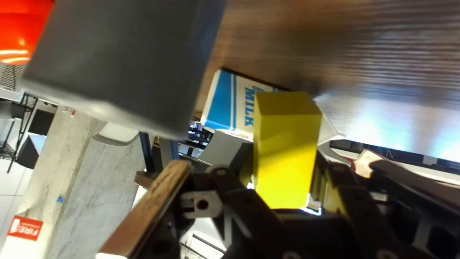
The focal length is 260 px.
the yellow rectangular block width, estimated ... 3.3 cm.
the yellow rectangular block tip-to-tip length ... 6.8 cm.
